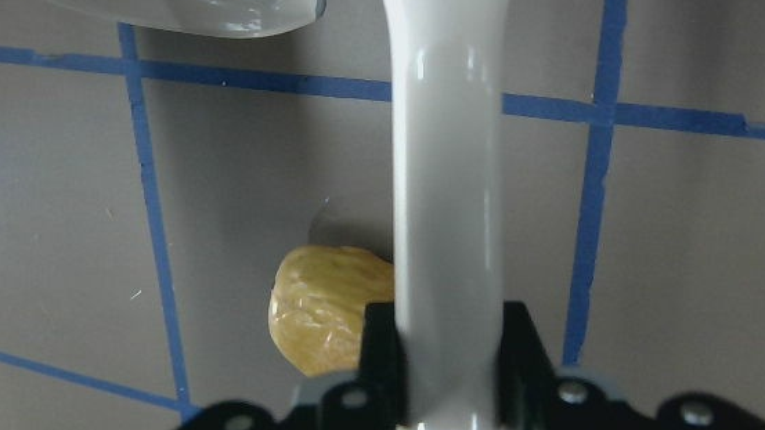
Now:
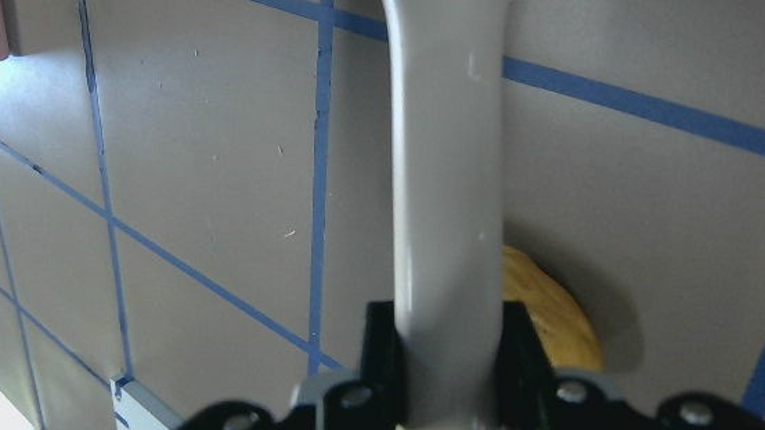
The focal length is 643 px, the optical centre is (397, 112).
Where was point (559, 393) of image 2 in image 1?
on the gripper
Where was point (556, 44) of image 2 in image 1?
[354, 57]
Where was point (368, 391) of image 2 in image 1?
on the gripper
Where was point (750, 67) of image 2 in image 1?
[510, 47]
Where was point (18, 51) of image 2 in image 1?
out of view
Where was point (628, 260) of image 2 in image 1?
hidden
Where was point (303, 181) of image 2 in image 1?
[140, 238]
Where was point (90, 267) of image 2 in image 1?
out of view
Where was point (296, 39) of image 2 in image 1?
[105, 97]
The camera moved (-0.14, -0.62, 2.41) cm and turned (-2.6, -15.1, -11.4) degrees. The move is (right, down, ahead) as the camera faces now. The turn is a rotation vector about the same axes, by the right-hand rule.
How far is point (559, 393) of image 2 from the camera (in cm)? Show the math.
In image 1: it moves with the camera, so can't triangulate
Estimated depth ≈ 11.4 cm
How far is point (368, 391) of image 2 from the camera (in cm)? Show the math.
In image 1: it moves with the camera, so can't triangulate
Estimated depth ≈ 11.5 cm
